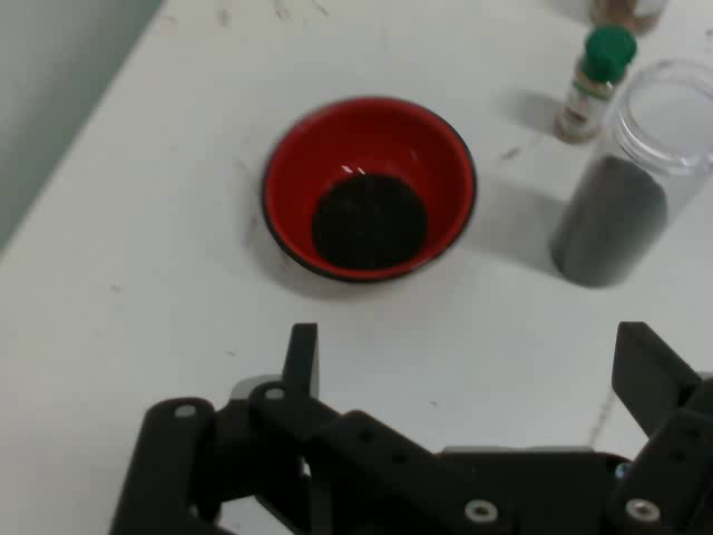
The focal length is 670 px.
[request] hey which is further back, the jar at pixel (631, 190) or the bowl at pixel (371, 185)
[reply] bowl
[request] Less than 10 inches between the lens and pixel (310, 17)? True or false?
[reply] False
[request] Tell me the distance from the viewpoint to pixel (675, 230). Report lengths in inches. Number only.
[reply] 20.3
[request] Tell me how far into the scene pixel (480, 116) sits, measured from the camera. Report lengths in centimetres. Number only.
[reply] 56.9
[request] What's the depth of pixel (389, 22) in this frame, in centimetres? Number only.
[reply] 61.6
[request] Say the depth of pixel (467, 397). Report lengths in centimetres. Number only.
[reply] 47.3
